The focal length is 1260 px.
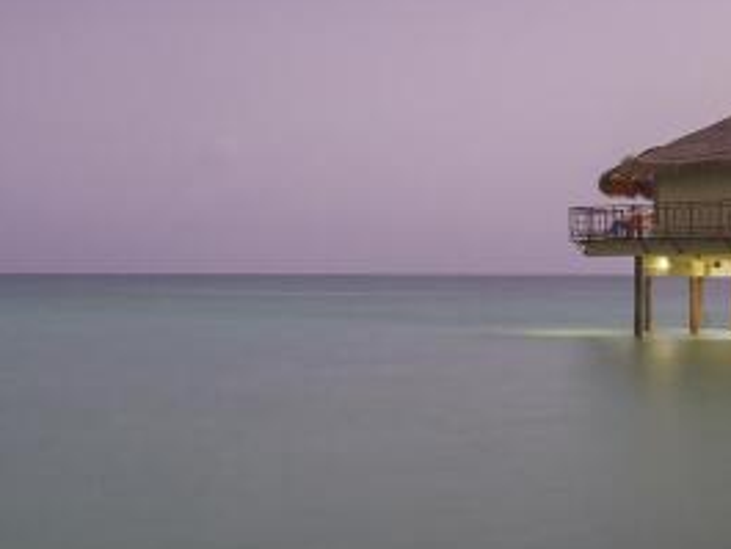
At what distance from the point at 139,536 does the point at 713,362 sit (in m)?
18.1

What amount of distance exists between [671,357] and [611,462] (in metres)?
14.4

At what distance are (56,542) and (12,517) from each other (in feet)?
4.34

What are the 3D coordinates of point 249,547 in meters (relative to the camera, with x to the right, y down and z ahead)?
(-0.92, 2.17, 10.08)

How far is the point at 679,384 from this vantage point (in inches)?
859

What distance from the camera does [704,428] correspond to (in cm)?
1634

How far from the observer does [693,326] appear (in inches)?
1423

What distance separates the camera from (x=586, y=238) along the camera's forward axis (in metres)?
31.3

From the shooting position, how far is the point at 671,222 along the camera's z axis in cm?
3069

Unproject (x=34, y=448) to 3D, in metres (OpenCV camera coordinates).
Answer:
(-4.21, 2.21, 16.15)

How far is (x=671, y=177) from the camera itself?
3087 centimetres

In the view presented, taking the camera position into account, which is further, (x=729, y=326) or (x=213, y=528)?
(x=729, y=326)

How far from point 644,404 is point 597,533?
9.12 m

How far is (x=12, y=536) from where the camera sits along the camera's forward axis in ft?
34.6

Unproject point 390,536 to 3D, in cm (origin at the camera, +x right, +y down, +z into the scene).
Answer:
(21, 217, 1044)

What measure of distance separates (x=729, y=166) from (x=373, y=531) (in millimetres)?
21177

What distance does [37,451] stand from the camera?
52.1ft

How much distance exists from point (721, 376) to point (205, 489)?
42.9 ft

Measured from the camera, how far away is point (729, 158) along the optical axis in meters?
28.3
